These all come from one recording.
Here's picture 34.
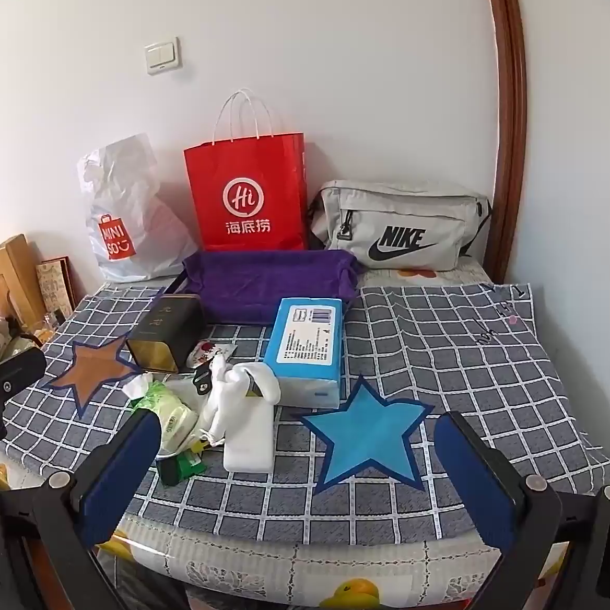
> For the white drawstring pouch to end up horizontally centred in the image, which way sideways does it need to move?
right
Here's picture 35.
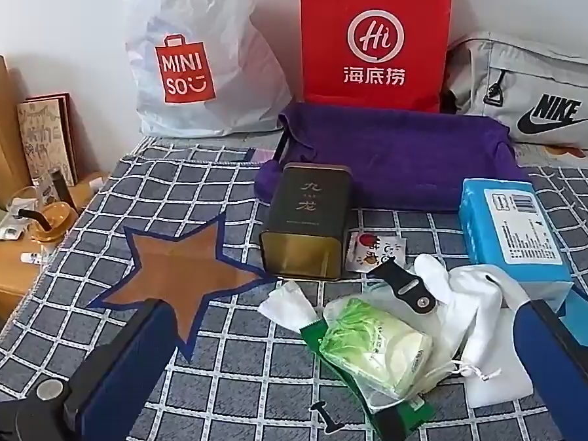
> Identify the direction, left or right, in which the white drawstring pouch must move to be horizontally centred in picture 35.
left
